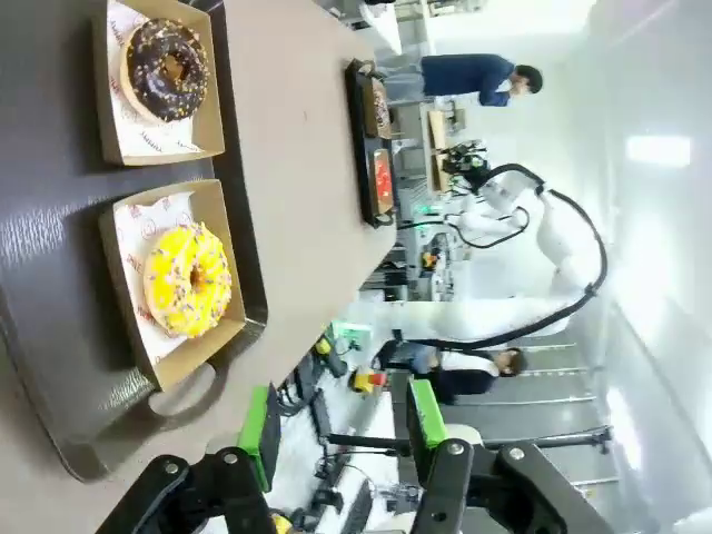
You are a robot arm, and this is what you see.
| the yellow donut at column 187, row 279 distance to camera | 30 cm |
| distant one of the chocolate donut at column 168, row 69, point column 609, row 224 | point column 609, row 224 |
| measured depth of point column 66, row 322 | 22 cm |
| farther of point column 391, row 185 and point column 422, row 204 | point column 422, row 204 |
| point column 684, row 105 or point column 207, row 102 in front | point column 207, row 102 |
